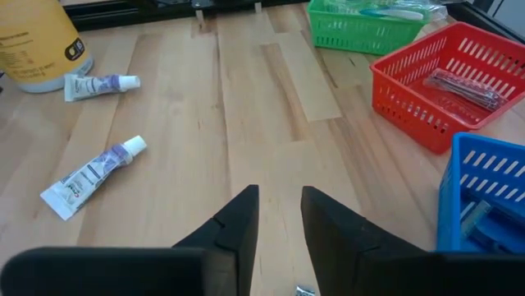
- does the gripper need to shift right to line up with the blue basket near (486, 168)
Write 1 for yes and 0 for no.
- 1
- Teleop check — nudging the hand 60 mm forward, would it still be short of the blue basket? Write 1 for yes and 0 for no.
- 1
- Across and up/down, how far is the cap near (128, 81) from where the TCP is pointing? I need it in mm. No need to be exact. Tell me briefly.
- Translate 182 mm left and 16 mm up.
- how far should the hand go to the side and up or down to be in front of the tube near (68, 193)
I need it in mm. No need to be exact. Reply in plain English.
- 192 mm left and 71 mm down in the end effector's frame.
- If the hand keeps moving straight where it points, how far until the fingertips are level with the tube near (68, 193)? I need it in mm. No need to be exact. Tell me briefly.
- The tube near (68, 193) is 122 mm ahead.
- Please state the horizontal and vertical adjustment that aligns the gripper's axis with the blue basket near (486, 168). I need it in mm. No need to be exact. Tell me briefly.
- You'd move 172 mm right and 34 mm down.
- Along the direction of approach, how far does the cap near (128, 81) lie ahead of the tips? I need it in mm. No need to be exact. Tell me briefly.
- Still 256 mm.
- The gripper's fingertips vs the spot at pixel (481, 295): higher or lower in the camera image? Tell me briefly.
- The gripper's fingertips are higher in the camera image.
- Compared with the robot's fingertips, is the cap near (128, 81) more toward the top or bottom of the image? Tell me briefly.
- The cap near (128, 81) is nearer the top of the image than the robot's fingertips.
